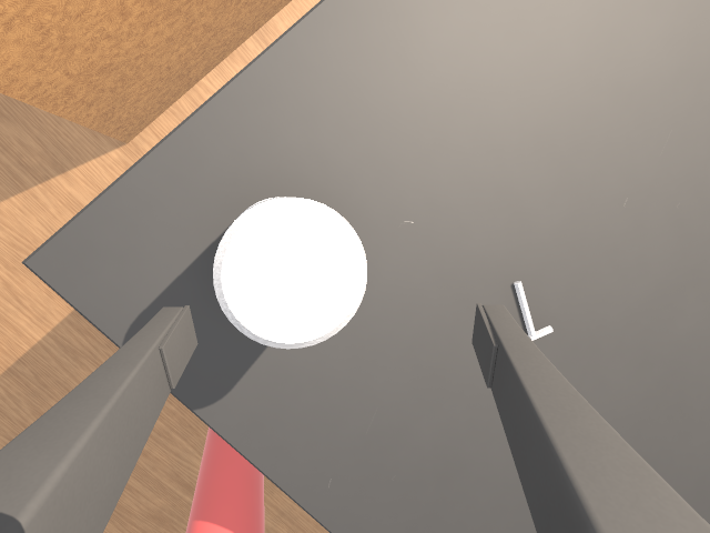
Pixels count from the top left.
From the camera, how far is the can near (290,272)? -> around 21.5cm
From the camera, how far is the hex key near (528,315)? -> around 36.4cm
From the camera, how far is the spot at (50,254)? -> around 29.3cm
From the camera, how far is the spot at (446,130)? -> around 33.4cm
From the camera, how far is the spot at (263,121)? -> around 30.7cm
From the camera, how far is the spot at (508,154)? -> around 34.7cm
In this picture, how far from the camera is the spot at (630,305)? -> around 39.0cm
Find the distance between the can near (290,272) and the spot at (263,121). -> around 14.0cm
